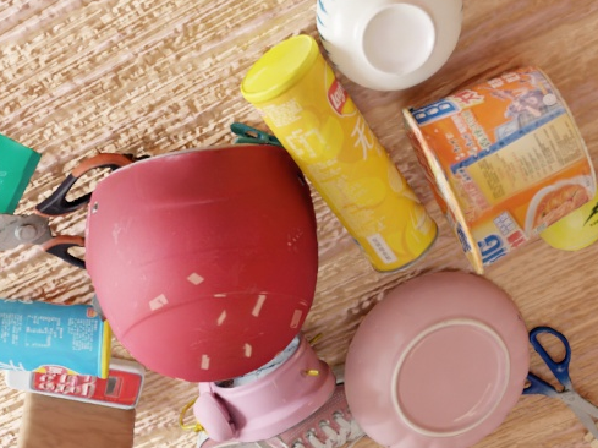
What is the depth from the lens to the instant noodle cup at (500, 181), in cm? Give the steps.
Edge pixels: (471, 85), (540, 237)
Actual size across the view: about 13.7 cm
Apparent size = sqrt((540 - 471)^2 + (237 - 85)^2) = 167 px
Focal length: about 1120 px
Depth = focal length * actual size / apparent size = 1120 * 13.7 / 167 = 91.9 cm
